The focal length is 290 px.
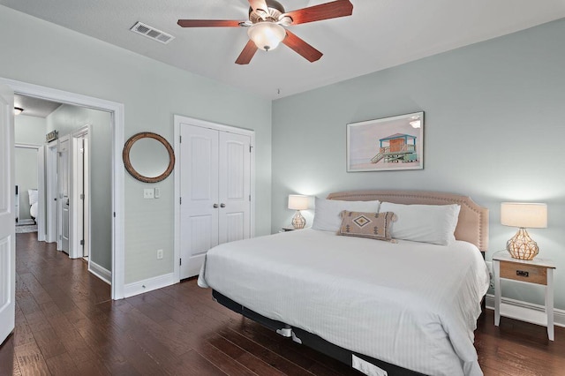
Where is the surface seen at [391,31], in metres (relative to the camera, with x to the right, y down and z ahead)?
(1.05, -1.51, 2.75)

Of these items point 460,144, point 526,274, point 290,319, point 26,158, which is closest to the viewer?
point 290,319

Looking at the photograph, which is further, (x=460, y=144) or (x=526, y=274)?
(x=460, y=144)

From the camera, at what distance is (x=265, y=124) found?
4.90 m

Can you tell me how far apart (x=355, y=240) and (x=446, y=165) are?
55.4 inches

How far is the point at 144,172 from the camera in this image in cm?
335

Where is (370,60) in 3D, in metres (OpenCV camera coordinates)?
(1.05, -1.52, 3.41)

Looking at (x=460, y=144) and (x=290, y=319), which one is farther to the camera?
(x=460, y=144)

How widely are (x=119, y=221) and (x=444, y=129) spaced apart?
12.3 feet

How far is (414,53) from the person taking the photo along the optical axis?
10.6 feet

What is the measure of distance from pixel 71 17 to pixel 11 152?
1.30 metres

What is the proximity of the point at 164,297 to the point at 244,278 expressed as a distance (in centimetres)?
149

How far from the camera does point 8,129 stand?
2367 millimetres

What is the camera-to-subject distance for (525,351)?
2.17 meters

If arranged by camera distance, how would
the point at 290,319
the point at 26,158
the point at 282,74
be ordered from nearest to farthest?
the point at 290,319
the point at 282,74
the point at 26,158

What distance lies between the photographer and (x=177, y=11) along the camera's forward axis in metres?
2.44

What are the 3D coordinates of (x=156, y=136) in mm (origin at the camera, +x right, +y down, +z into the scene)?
(-1509, -619, 3432)

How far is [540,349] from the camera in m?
2.21

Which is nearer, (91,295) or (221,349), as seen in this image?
(221,349)

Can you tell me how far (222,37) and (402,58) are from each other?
81.6 inches

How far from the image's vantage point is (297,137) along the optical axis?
15.1ft

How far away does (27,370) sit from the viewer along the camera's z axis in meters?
1.91

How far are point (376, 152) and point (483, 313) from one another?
2078 millimetres
